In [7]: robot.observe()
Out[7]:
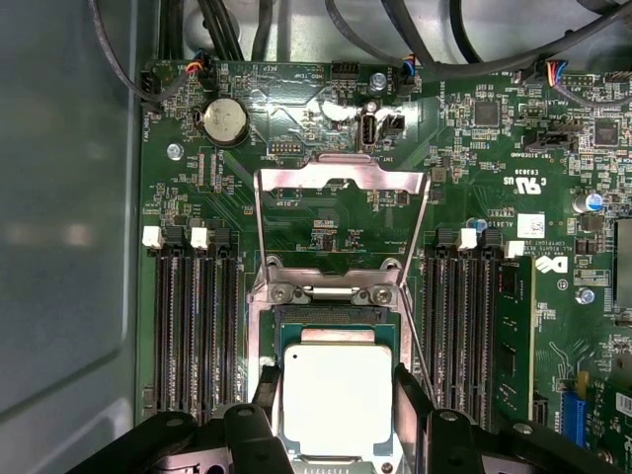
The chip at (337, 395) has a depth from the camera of 144 millimeters.
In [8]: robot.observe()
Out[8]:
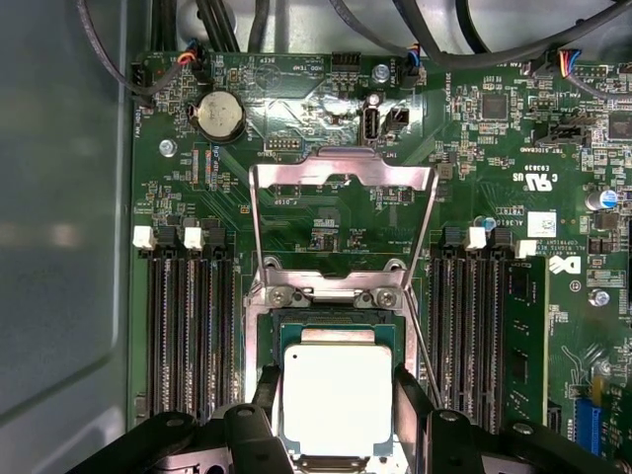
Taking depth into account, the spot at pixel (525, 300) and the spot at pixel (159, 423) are 138 millimeters apart.
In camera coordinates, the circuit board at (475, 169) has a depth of 175 millimeters.
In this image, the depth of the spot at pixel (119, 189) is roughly 168 millimeters.
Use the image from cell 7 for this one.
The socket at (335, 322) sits 153 millimeters from the camera.
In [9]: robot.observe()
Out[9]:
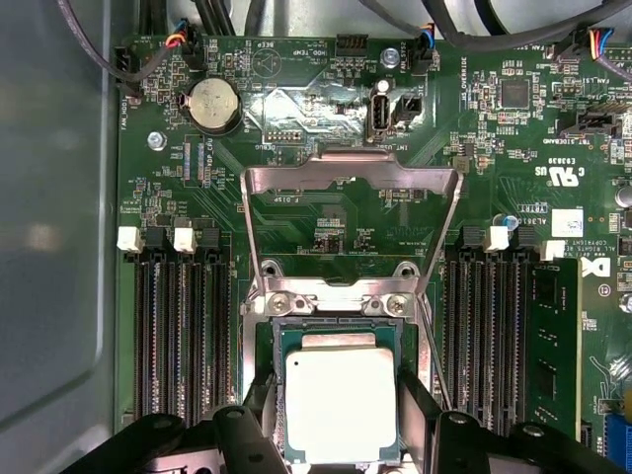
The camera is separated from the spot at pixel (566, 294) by 132 millimeters.
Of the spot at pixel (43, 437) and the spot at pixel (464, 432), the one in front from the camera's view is the spot at pixel (464, 432).
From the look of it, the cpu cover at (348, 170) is 107 millimeters from the camera.
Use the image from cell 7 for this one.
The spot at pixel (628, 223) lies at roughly 179 millimeters from the camera.
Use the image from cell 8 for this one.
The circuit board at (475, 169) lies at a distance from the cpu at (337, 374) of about 109 millimeters.
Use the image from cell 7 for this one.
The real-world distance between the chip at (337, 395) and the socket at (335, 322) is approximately 27 millimeters.
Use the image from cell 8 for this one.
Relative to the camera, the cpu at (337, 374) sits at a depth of 143 millimeters.
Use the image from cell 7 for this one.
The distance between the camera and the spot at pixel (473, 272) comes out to 179 millimeters.
